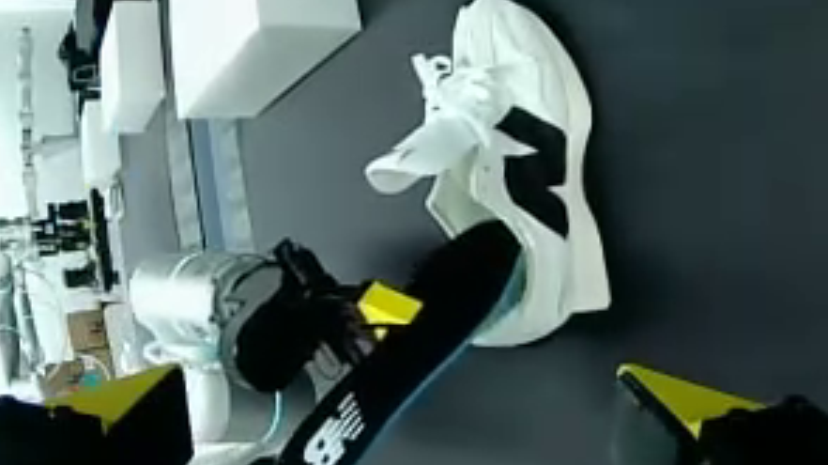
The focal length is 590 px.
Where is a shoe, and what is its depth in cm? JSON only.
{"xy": [502, 136], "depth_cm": 44.3}
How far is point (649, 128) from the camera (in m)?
0.42
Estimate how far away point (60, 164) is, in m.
3.75
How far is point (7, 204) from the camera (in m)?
3.89
